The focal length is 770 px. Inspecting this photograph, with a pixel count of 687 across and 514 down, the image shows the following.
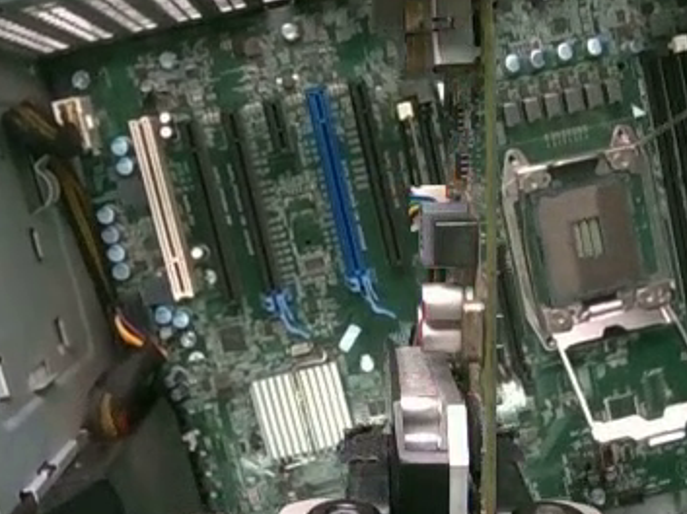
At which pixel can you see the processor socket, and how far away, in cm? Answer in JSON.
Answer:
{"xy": [575, 236], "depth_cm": 37.6}

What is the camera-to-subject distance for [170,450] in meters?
0.340

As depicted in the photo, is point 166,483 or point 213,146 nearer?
point 166,483

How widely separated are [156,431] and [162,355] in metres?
0.032

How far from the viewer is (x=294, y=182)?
37.0 centimetres

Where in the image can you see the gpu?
(481, 254)

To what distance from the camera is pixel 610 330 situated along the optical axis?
374 mm

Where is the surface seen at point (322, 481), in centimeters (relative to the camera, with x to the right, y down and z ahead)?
(-1.0, 11.2, 38.9)

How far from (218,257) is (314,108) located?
84 mm

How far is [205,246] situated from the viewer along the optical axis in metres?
0.371

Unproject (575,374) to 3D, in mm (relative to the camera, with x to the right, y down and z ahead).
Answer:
(118, 60, 387)

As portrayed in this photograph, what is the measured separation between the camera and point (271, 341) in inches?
14.98

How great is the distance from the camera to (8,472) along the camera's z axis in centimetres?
25.0

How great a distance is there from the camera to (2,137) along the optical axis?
0.307 m

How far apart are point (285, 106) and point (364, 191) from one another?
5.6 cm

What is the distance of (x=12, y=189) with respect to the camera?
305 mm

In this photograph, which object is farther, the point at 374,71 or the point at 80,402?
the point at 374,71

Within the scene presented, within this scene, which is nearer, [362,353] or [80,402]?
[80,402]

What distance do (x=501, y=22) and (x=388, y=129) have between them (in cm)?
7.5
